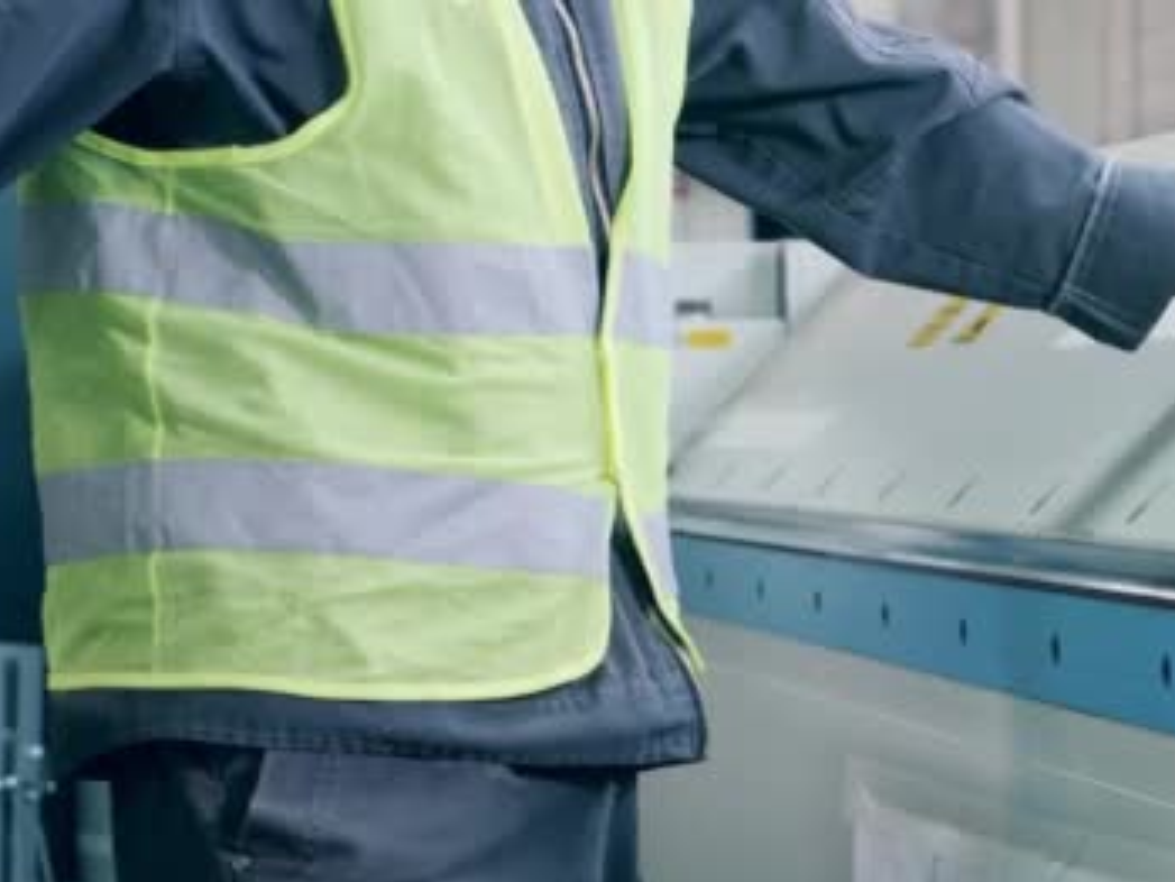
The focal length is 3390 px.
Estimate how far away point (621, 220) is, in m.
1.936
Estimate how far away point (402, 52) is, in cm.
181.7
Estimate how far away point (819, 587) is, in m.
2.347
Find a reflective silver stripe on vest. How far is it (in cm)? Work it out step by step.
Location: (311, 277)
Edge pixels: (21, 250), (594, 304)
Size in pixels = √((594 − 21)² + (304 − 250)²) = 576 px
Actual size ≈ 31.2 cm
Depth = focal length × actual size ÷ size in pixels = 3390 × 31.2 ÷ 576 = 183.6 cm
